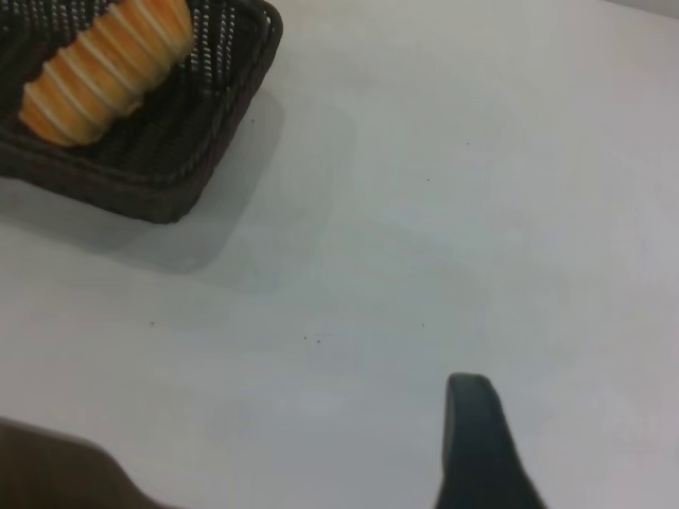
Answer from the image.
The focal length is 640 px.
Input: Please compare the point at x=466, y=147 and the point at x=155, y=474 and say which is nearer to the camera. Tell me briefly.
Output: Looks like the point at x=155, y=474.
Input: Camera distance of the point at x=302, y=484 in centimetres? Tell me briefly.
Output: The camera is 40.6 cm from the point at x=302, y=484.
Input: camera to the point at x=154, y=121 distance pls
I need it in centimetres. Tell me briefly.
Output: Close to 52.5 cm.
